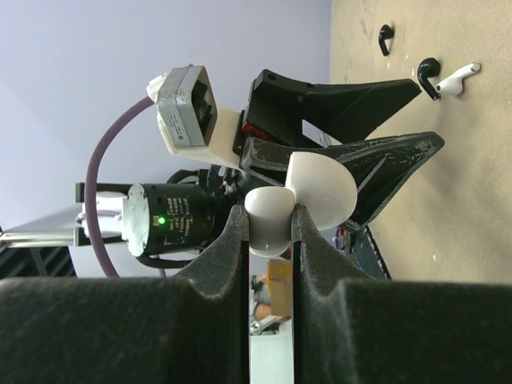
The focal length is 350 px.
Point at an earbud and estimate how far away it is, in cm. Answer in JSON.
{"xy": [451, 86], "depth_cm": 23.4}
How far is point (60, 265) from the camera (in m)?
3.011
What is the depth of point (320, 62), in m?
0.812
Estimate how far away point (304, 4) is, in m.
0.760
